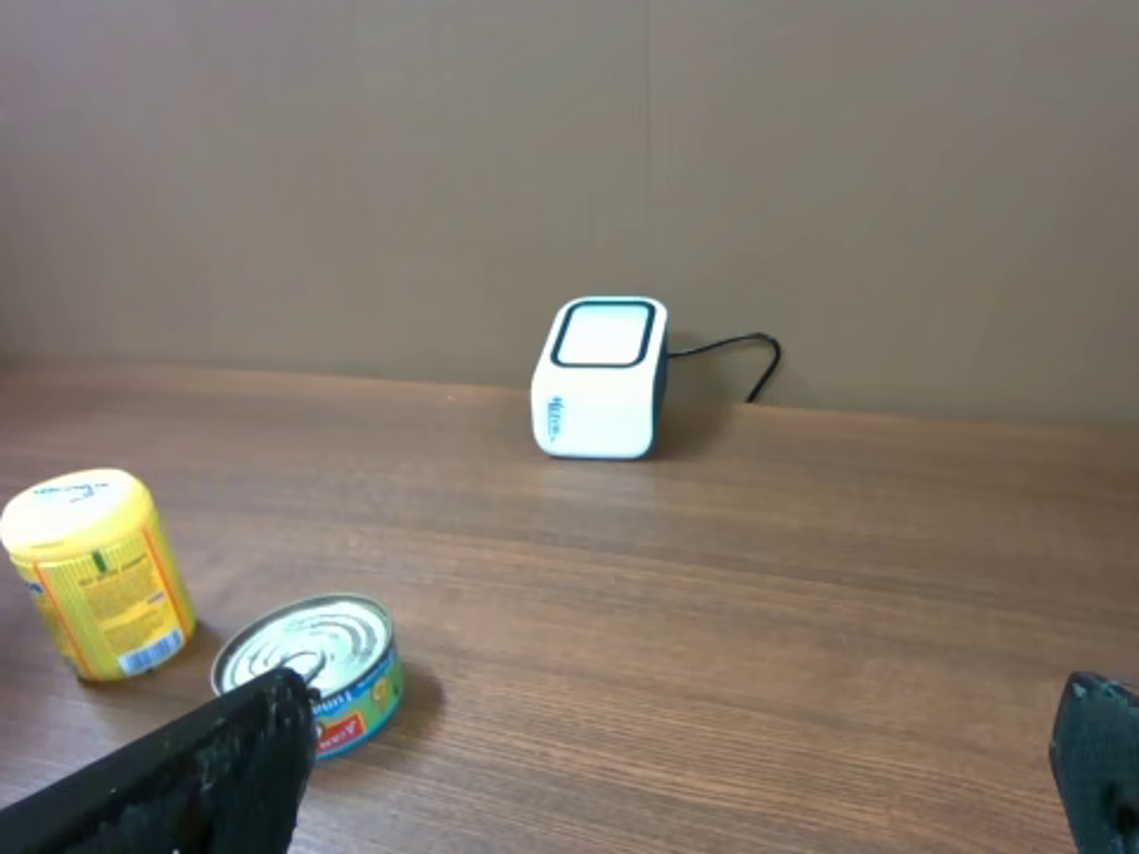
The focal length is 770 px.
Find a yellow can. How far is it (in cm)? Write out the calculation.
Position in the image: (81, 532)
Edge pixels: (60, 478), (137, 672)
Size in the image = sqrt((137 - 60)^2 + (672 - 478)^2) = 209 px
Real size: about 9.8 cm
Depth = focal length * real size / size in the image = 770 * 9.8 / 209 = 36.1 cm
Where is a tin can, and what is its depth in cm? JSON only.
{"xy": [323, 639], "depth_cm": 34.0}
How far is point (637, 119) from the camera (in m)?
0.59
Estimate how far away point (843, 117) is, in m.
0.55
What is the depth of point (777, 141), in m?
0.57
